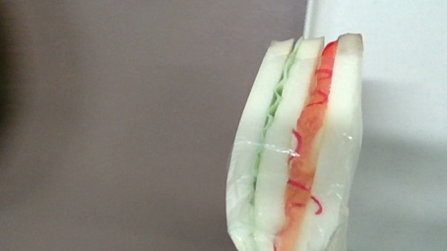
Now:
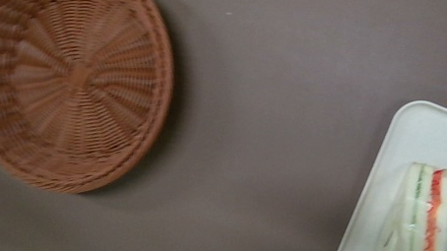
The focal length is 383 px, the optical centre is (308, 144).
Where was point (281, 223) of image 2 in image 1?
[197, 180]
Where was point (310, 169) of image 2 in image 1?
[215, 89]
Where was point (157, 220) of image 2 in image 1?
[34, 218]
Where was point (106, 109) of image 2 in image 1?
out of view
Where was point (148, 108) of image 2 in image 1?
out of view
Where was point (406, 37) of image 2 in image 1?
out of view
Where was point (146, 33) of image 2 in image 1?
out of view
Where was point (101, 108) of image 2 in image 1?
out of view
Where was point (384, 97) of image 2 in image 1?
out of view
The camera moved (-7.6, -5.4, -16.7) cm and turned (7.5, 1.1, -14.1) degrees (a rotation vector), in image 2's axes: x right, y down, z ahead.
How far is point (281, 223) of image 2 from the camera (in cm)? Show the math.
Match in image 1: (197, 180)
Lens distortion: small
With the camera's turn undone = (197, 180) rotated by (-7.5, -1.1, 14.1) degrees = (175, 201)
Shift in x = 175 − 281 = -106 px
Pixels from centre = 175 − 308 = -133 px
Depth = (focal length × move right − pixels from centre × move ahead) ÷ shift = (383 × (-7.6) − (-133) × (-16.7)) ÷ (-106) = (-2910.8 − 2221.1) ÷ (-106) = -5131.9 ÷ (-106) = 48.4 cm
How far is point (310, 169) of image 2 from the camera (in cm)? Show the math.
Match in image 1: (215, 89)
Lens distortion: small
With the camera's turn undone = (215, 89) rotated by (-7.5, -1.1, 14.1) degrees = (219, 117)
Shift in x = 219 − 310 = -91 px
Pixels from centre = 219 − 308 = -89 px
Depth = (focal length × move right − pixels from centre × move ahead) ÷ shift = (383 × (-7.6) − (-89) × (-16.7)) ÷ (-91) = (-2910.8 − 1486.3) ÷ (-91) = -4397.1 ÷ (-91) = 48.3 cm
